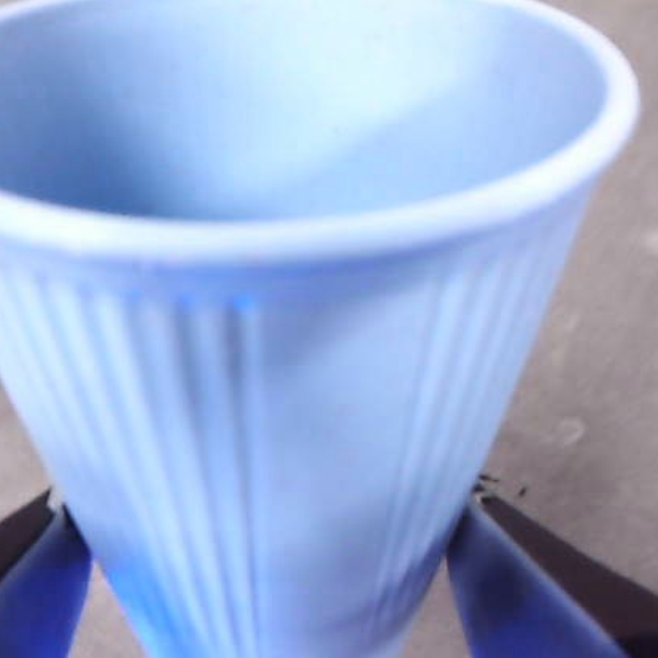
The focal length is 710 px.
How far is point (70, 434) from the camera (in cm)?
7.6
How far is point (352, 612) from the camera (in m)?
0.099
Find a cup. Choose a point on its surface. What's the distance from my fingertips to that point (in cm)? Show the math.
Where the fingertips would meet: pixel (270, 488), depth: about 13.4 cm
Cup: pixel (259, 337), depth: about 5.9 cm
Ahead = object depth - fingertip depth = 5.9 - 13.4 = -7.5 cm
Right of the fingertips: about -0.1 cm
Down from the fingertips: about -2.7 cm
Distance = sqrt(ahead^2 + right^2 + down^2) = sqrt((-7.5)^2 + (-0.1)^2 + (-2.7)^2) = 8.0 cm
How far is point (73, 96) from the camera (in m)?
0.104
